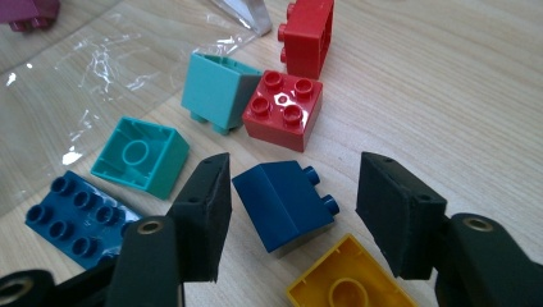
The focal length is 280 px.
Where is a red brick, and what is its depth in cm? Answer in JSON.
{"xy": [284, 109], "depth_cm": 12.8}
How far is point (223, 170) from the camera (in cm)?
8.8
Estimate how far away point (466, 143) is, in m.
0.14
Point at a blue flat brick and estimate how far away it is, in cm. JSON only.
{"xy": [68, 216], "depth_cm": 13.4}
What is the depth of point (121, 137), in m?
0.14
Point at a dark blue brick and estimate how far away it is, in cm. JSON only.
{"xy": [278, 205], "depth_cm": 10.1}
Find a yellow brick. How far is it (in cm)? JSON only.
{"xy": [346, 284], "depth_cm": 9.7}
